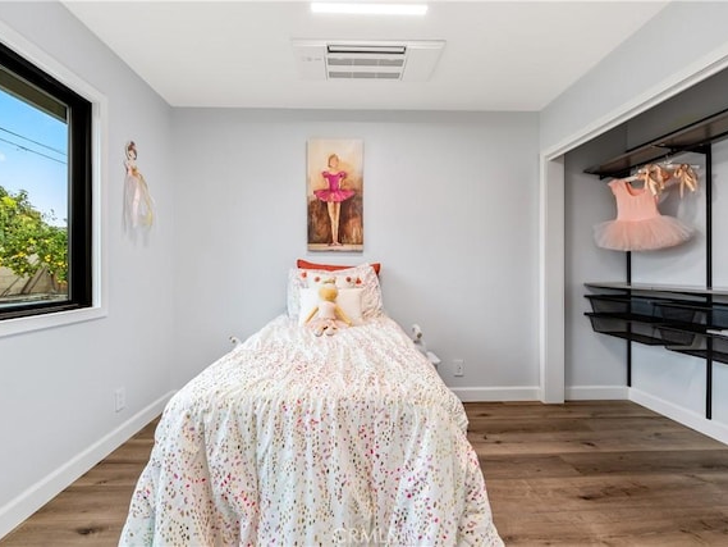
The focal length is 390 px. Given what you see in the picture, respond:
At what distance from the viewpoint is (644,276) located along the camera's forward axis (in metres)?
3.09

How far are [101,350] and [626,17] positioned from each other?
10.9 feet

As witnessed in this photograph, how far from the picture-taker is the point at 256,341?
207 centimetres

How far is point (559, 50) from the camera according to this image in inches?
90.7

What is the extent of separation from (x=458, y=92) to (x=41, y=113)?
8.37 feet

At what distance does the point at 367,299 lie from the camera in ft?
9.39

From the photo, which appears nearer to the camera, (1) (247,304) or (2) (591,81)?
(2) (591,81)

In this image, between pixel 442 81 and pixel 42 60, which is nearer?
pixel 42 60

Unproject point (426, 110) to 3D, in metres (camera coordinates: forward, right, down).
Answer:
(3.16, 0.50, -1.32)

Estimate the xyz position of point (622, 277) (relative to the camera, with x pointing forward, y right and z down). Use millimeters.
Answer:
(3262, 2133, 31)

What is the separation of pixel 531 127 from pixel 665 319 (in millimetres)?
1738

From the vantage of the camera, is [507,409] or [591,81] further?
[507,409]

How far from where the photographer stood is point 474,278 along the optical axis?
3.21 meters

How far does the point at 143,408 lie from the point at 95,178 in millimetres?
1539

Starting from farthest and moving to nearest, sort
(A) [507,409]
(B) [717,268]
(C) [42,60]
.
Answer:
1. (A) [507,409]
2. (B) [717,268]
3. (C) [42,60]

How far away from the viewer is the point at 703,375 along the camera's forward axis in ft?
8.66

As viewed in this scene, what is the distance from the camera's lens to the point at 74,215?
209cm

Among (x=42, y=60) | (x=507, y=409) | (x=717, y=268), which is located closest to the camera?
(x=42, y=60)

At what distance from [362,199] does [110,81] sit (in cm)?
181

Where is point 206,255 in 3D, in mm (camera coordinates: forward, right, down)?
(3099, -1275, -145)

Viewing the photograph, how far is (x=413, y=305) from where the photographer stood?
125 inches

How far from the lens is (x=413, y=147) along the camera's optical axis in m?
3.16

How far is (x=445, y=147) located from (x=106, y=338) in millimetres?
2750
